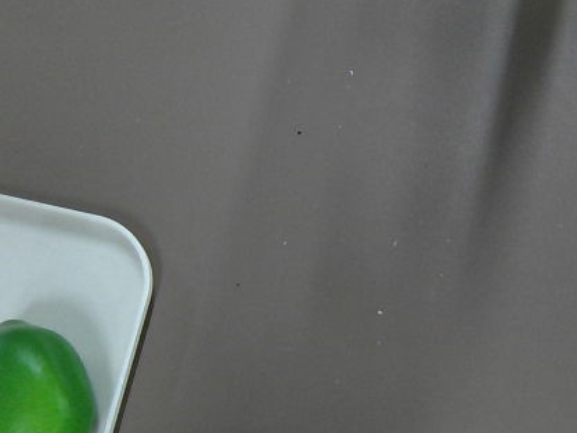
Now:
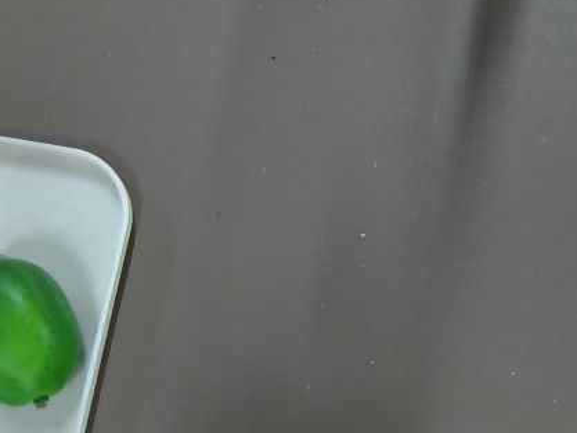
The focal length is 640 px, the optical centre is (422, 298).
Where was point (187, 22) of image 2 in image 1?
[215, 94]
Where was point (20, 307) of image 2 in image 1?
[39, 379]
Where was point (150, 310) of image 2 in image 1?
[165, 378]
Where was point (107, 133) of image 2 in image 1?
[131, 199]
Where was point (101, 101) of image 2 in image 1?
[127, 167]
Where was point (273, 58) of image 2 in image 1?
[298, 133]
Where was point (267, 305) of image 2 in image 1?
[282, 377]
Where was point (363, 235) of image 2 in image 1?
[380, 313]
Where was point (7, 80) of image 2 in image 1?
[34, 142]
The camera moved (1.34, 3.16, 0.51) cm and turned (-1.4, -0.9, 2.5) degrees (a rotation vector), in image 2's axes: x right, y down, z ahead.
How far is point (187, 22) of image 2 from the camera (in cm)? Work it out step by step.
In image 1: (215, 94)
Lens distortion: small
Corrected for the turn = (215, 94) rotated by (1.4, 0.9, -2.5) degrees = (215, 87)
Disparity in y = 87 - 22 = 65 px
Pixels from centre = 87 - 298 = -211 px
Depth = (focal length * move down - pixels from centre * move ahead) / disparity = (640 * 3.16 - (-211) * 0.51) / 65 = (2022.4 - (-107.61)) / 65 = 2130.01 / 65 = 32.8 cm
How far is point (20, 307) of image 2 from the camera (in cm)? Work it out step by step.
In image 1: (39, 379)
Lens distortion: small
Corrected for the turn = (39, 379) rotated by (1.4, 0.9, -2.5) degrees = (57, 379)
Disparity in y = 379 - 307 = 72 px
Pixels from centre = 379 - 298 = 81 px
Depth = (focal length * move down - pixels from centre * move ahead) / disparity = (640 * 3.16 - 81 * 0.51) / 72 = (2022.4 - 41.31) / 72 = 1981.09 / 72 = 27.5 cm
